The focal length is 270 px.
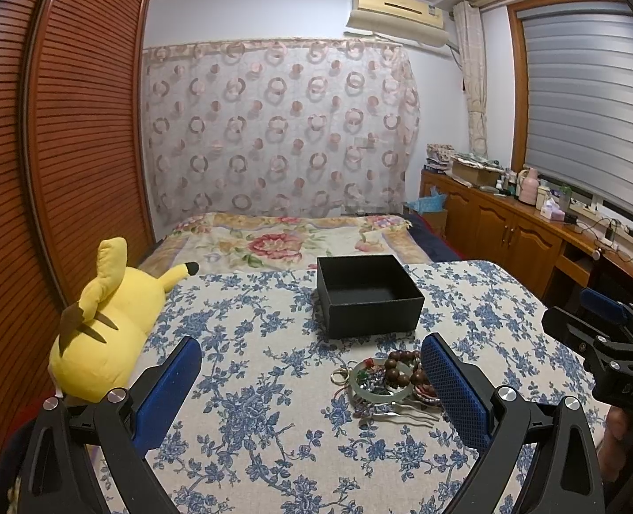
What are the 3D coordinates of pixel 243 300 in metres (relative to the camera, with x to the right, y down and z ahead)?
(-0.116, 0.068, 0.418)

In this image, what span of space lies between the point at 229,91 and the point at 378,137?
127.1cm

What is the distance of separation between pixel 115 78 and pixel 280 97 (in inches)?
54.28

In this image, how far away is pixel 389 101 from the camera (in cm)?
195.3

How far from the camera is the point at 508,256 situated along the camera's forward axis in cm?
134.5

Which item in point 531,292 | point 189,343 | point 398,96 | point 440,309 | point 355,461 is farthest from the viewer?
point 398,96

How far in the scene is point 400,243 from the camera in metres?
1.324

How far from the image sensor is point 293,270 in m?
1.061

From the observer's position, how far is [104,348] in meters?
0.397

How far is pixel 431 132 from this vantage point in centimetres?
213.6

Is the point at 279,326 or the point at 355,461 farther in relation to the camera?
the point at 279,326

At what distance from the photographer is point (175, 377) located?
8.2 centimetres

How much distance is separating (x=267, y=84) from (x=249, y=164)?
68.2 cm

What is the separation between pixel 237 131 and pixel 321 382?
81.98 inches

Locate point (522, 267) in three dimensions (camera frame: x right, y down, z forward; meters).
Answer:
(1.181, 0.057, 1.231)

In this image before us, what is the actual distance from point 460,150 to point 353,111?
1.089 meters

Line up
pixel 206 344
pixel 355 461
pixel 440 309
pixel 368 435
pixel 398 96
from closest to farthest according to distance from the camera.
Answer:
pixel 355 461, pixel 368 435, pixel 206 344, pixel 440 309, pixel 398 96

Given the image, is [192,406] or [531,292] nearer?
[192,406]

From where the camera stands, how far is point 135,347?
0.479 metres

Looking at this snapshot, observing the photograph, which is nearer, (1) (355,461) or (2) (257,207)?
(1) (355,461)

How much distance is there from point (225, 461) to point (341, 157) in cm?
221.7

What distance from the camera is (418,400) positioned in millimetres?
249

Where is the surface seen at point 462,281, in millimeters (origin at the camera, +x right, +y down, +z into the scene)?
(283, 47, 472)
